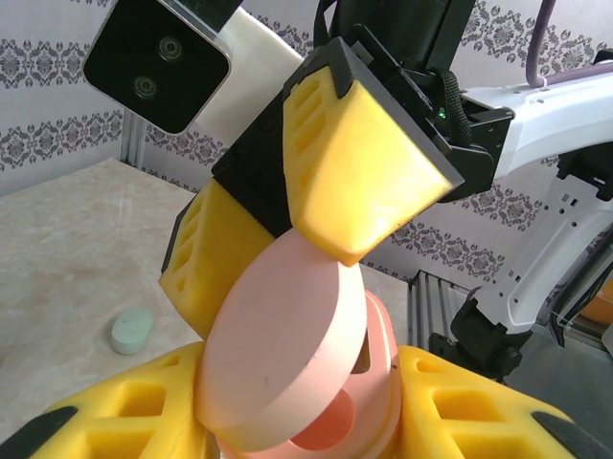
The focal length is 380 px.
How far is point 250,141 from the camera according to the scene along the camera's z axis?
150mm

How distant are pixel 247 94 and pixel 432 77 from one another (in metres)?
0.118

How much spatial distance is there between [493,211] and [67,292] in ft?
2.452

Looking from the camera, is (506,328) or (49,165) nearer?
(506,328)

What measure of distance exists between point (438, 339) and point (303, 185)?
623mm

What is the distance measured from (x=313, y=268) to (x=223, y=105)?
4.14 inches

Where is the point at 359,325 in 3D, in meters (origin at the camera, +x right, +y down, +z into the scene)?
(0.010, 0.016, 0.066)

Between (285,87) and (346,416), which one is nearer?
(346,416)

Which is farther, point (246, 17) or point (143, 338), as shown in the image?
point (143, 338)

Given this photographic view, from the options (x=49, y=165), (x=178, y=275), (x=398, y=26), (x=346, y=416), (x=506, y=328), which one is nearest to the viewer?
(x=346, y=416)

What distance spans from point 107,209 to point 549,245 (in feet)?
2.218

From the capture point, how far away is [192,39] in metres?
0.134

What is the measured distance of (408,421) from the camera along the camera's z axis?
65mm

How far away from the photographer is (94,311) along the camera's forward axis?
0.477m

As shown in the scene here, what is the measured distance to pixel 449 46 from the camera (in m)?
0.212

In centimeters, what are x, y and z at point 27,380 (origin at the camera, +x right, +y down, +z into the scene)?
(-27.8, 15.1, 38.0)

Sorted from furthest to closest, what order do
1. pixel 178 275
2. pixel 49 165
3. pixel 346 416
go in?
pixel 49 165, pixel 178 275, pixel 346 416

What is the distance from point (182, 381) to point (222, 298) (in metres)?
0.034

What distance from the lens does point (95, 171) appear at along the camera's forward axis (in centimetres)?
77.2

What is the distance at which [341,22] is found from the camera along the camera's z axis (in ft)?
0.640

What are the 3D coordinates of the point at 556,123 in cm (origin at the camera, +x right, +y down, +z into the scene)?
(19.0, -8.1, 27.6)

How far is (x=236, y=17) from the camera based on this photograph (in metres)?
0.141

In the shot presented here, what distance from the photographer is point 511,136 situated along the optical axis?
254 millimetres
